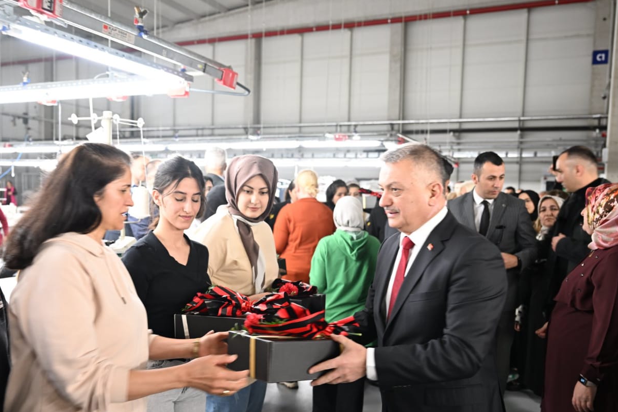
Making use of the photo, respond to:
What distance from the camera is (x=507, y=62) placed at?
10.9 m

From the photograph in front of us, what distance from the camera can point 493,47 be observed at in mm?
11008

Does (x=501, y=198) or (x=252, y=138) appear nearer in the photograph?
(x=501, y=198)

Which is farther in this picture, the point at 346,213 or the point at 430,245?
the point at 346,213

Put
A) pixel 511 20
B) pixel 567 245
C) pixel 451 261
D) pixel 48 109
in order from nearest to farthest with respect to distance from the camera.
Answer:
pixel 451 261, pixel 567 245, pixel 511 20, pixel 48 109

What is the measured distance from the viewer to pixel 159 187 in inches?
75.3

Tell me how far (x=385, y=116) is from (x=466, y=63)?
77.7 inches

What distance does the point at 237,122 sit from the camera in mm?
13418

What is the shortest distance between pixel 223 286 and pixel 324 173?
40.1 ft

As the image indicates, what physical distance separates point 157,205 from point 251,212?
1.40ft

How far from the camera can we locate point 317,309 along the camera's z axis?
1914 mm

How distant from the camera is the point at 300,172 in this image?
14.4ft

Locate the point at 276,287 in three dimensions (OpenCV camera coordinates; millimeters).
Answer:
(-142, 354, 2241)

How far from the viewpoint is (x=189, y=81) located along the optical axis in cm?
351

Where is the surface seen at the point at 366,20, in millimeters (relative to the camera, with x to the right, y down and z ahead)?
(1258, -4108, 11826)

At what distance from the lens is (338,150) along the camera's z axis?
1296cm

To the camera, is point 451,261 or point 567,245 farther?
point 567,245

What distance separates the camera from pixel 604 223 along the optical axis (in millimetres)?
2299

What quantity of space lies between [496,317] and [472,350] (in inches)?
5.4

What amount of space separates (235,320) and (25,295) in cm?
60

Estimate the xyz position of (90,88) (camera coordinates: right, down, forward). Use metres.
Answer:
(-1.43, -0.76, 3.38)

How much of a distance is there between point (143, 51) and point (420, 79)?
9248 millimetres

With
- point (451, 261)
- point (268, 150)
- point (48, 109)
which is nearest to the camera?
point (451, 261)
